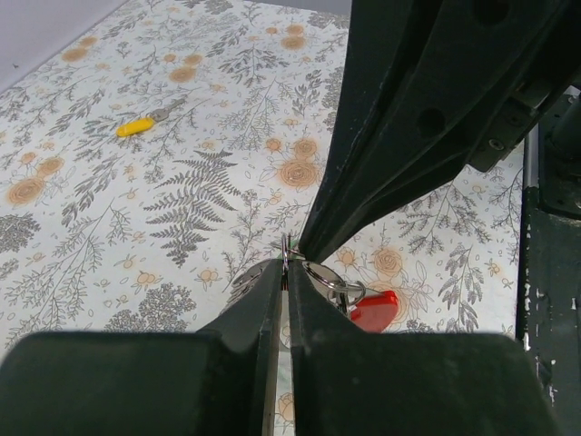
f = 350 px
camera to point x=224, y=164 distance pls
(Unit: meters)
0.409
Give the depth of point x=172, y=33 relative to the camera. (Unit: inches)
23.1
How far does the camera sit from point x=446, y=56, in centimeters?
8.7
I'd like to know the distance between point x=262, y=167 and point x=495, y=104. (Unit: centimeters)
31.5
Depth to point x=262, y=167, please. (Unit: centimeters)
40.4
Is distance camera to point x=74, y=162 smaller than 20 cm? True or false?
False.
